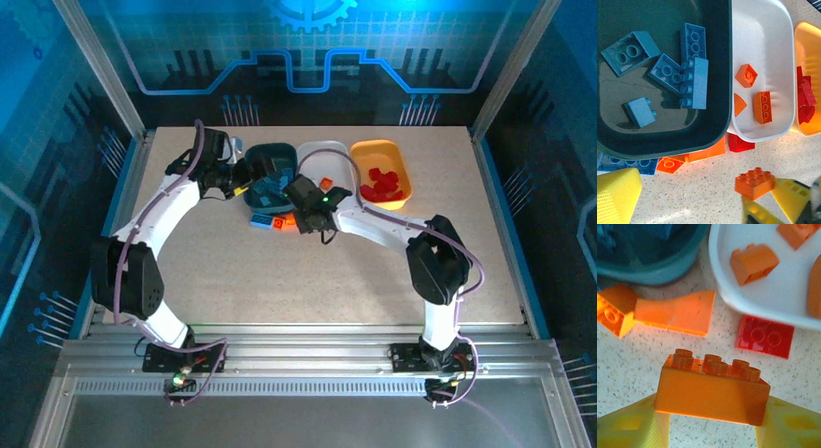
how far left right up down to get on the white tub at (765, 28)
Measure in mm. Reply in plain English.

The offset is 70 millimetres right and 57 millimetres up.

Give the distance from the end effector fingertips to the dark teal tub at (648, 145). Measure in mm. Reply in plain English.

It measures 156 millimetres.

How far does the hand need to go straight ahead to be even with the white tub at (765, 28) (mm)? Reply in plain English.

345 millimetres or so.

